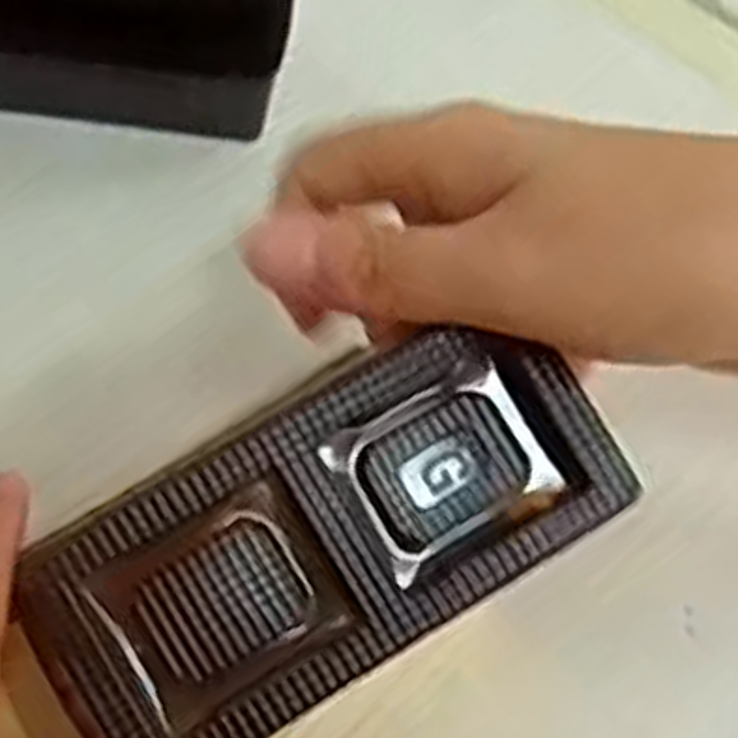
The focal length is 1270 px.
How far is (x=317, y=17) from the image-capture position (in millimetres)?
404

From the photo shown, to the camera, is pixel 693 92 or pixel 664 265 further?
pixel 693 92

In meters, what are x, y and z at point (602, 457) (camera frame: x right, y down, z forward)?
(0.044, 0.017, 0.247)

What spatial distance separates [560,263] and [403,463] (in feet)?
0.161

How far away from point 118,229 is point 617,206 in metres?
0.158

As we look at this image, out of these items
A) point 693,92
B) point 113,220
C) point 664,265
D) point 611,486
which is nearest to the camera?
point 664,265

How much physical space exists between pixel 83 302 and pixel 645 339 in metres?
0.155

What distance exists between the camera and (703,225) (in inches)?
8.69

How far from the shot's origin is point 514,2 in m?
0.408

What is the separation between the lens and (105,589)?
228mm

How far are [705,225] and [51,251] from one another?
0.179m

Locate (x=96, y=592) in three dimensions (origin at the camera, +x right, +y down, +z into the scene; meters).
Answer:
(-0.050, 0.041, 0.227)

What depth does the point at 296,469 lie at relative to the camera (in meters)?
0.244

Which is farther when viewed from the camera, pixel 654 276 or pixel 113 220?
pixel 113 220

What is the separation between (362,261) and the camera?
0.239 metres

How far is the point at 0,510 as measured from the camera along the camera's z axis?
22.5cm

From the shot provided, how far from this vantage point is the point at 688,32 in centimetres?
40.3

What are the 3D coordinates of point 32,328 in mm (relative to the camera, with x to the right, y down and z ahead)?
(-86, -10, 319)

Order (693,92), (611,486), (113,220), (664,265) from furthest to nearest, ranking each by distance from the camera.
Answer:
(693,92)
(113,220)
(611,486)
(664,265)

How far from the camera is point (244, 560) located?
0.238m

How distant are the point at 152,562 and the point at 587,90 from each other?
22.8 centimetres
